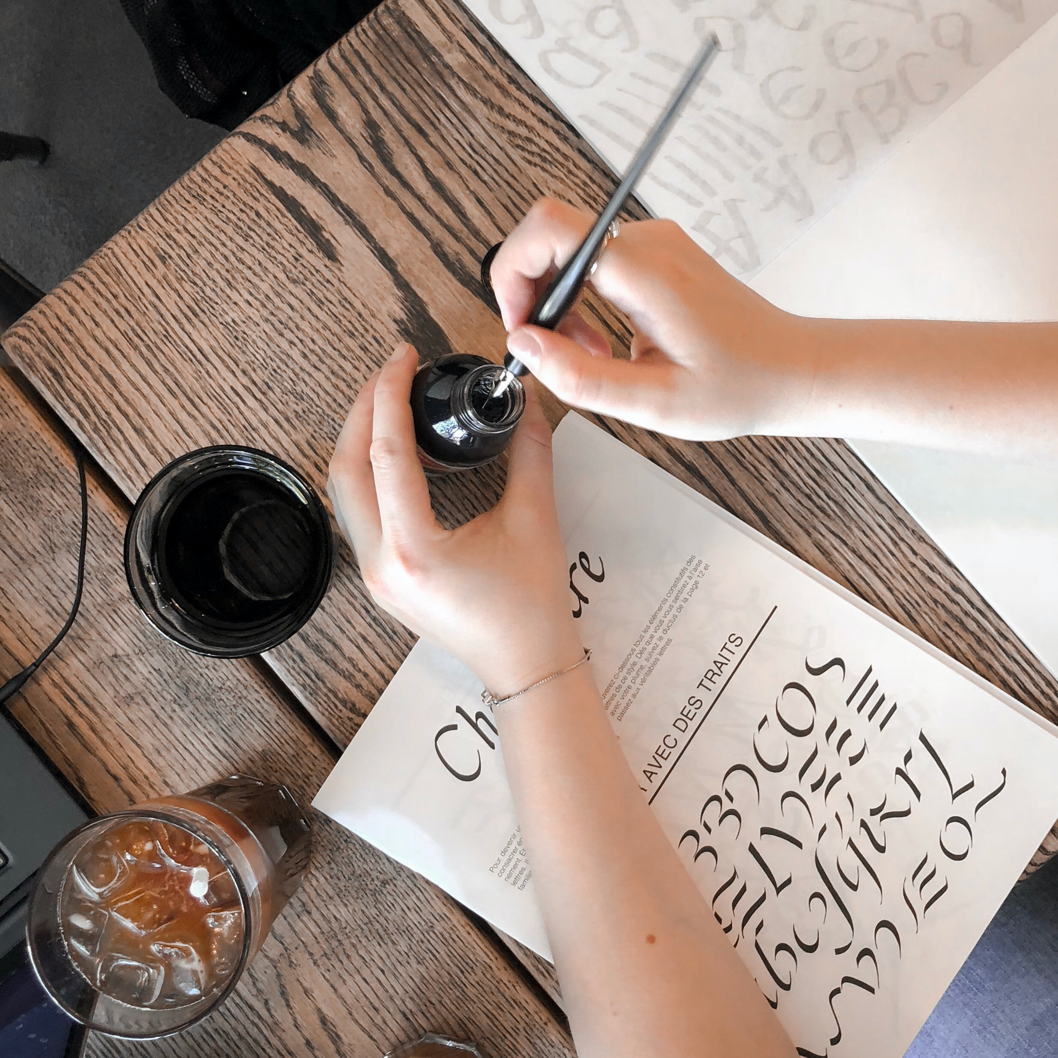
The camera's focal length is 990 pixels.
I'd like the distance from the camera to the calligraphy pen at x=607, y=220. Answer in centimeters.
=> 32.7 cm
What's the real length of the calligraphy pen at x=607, y=220, longest dimension? Answer in centimeters.
=> 14.7 cm
What does the glass of iced coffee at x=164, y=905 measure across? Answer in centimeters.
=> 8.2 cm
Nearer to camera: the ink bottle at x=463, y=412, or the glass jar of black coffee at x=229, y=551?
=> The ink bottle
Let's figure out how wide the glass jar of black coffee at x=229, y=551 is. Answer in centimeters.
=> 8.7 cm
In this image, is the ink bottle at x=463, y=412 narrower than 9 cm?
=> Yes
